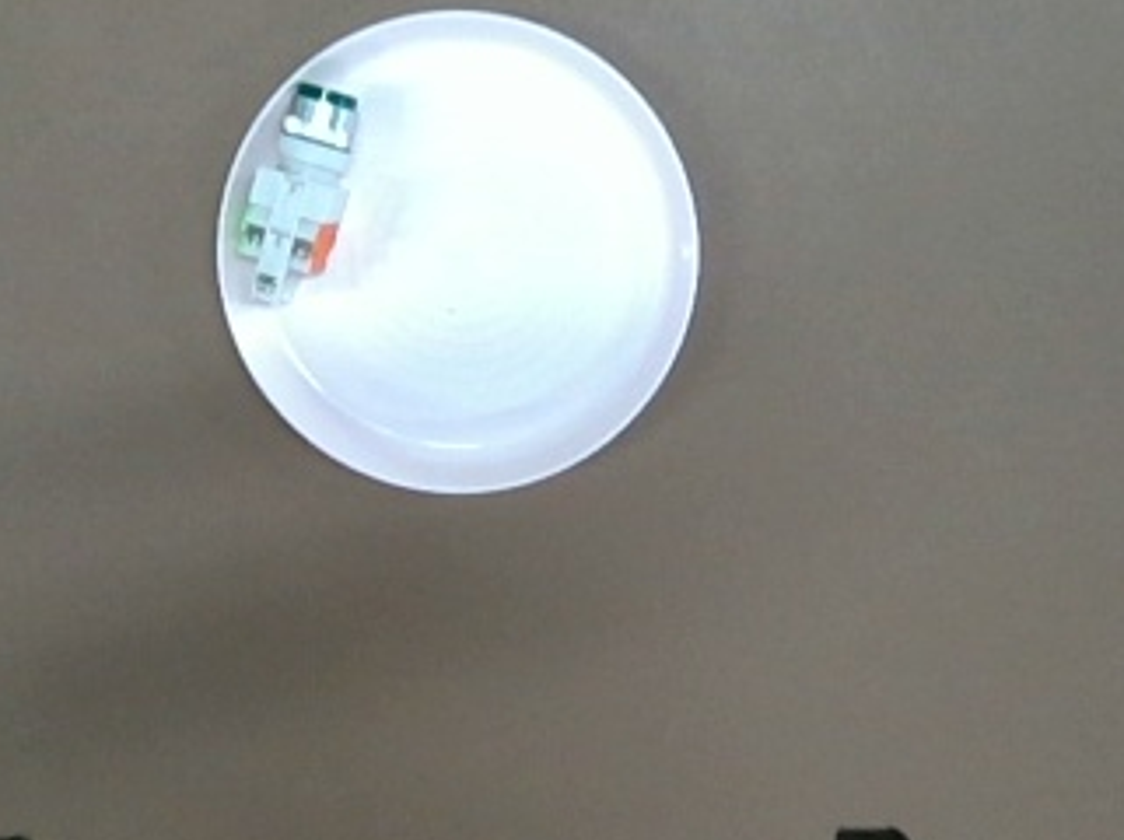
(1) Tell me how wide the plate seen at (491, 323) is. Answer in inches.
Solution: Close to 7.3 inches.
